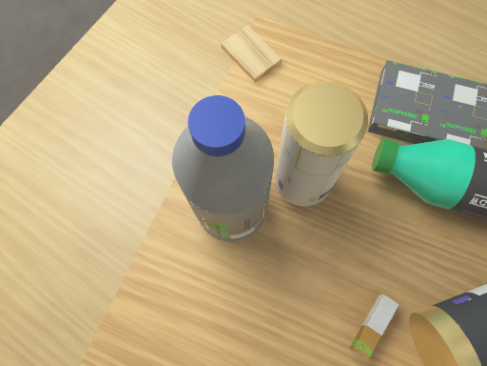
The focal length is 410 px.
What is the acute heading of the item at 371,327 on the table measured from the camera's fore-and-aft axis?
about 38 deg
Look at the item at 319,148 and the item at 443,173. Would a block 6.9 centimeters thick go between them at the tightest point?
no
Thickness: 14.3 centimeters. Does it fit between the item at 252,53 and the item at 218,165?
no
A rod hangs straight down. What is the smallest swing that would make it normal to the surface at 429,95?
about 0 deg
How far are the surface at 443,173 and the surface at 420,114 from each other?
about 7.6 centimeters
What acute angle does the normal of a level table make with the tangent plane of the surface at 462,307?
about 35 deg
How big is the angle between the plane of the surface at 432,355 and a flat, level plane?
about 90 deg
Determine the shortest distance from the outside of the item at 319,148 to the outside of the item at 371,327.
about 9.4 centimeters
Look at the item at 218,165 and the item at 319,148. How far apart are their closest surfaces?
about 1.2 centimeters
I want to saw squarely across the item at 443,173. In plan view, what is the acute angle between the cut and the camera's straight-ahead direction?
about 18 deg
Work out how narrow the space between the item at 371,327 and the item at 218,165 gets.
about 11.8 centimeters
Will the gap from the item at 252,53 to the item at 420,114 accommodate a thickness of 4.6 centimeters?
yes
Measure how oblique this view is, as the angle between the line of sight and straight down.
about 18 deg
